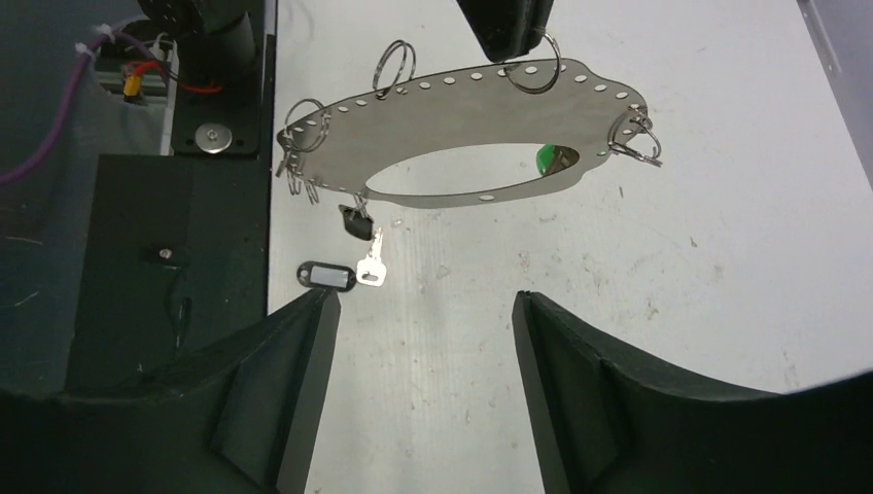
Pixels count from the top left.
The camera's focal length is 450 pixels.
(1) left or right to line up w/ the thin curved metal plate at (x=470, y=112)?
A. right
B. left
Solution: A
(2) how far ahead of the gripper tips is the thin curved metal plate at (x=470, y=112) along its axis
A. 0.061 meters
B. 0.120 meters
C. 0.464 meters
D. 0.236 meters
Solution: A
